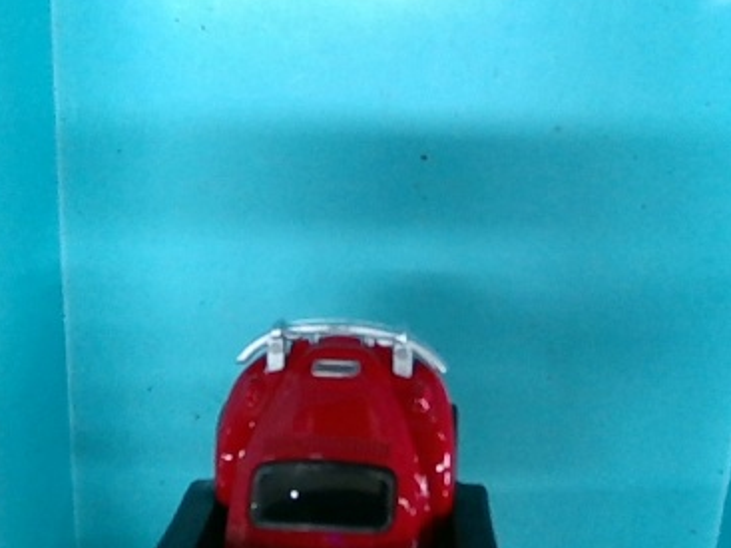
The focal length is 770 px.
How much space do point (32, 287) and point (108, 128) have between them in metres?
0.049

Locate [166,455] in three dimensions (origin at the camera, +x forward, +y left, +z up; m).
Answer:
(0.252, 0.064, -0.058)

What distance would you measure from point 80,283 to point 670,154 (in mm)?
182

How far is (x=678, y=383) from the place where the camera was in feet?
0.815

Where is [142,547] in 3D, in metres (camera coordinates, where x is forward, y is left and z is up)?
(0.261, 0.074, -0.090)

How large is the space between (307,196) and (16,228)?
0.079 meters

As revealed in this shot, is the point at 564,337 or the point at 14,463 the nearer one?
the point at 14,463

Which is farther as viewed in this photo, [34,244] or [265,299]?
[265,299]

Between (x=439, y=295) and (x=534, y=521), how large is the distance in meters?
0.088

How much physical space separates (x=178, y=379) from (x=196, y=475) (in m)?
0.034

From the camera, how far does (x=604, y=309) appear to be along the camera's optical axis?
0.242 metres

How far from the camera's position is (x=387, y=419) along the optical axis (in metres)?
0.132

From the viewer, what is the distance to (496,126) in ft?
0.740

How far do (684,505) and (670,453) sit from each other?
0.021 meters

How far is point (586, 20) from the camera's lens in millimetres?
217

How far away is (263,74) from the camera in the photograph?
0.220m

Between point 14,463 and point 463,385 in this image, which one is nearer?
point 14,463

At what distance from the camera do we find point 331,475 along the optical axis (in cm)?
12.4

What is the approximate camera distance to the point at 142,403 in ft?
0.809

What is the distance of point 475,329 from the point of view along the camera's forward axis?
9.57 inches

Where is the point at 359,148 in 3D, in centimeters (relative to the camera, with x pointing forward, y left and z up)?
(22.7, 0.2, 3.7)
